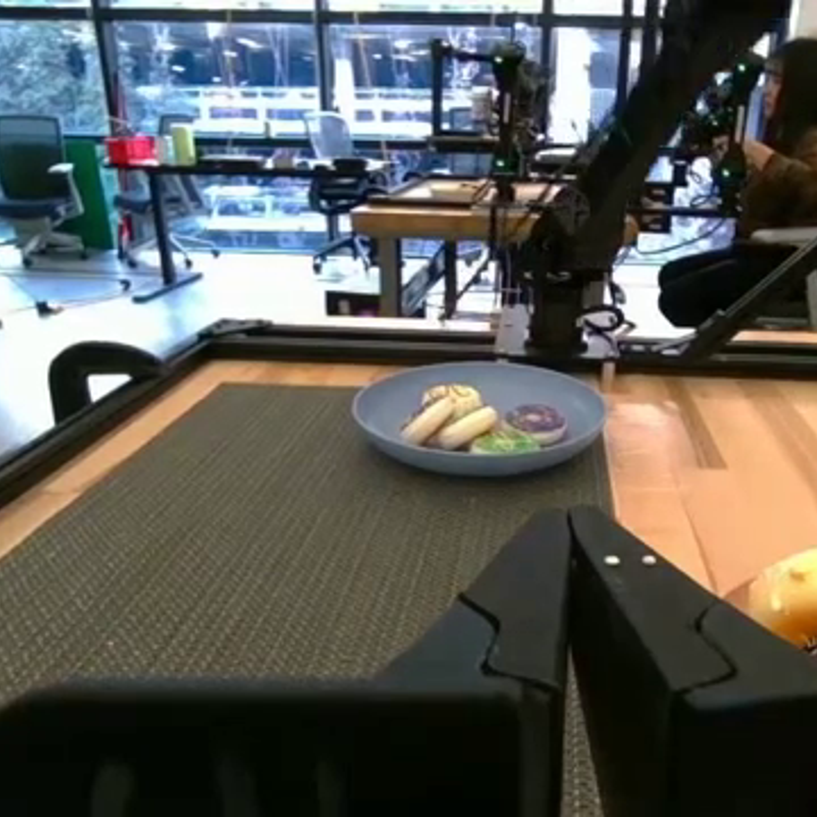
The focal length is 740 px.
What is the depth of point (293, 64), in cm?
411.8
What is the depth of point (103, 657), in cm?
34.3
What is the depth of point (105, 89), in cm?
431.5
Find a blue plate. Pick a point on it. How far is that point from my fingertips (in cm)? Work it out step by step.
Where the fingertips would meet: pixel (573, 545), depth ≈ 11.0 cm
Blue plate: pixel (511, 384), depth ≈ 67.5 cm
Forward = object depth − fingertip depth = 67.5 − 11.0 = 56.5 cm
Right of the fingertips ≈ -0.4 cm
Down from the fingertips ≈ -4.8 cm
Distance = √(forward² + right² + down²) = √(56.5² + (-0.4)² + (-4.8)²) = 56.7 cm
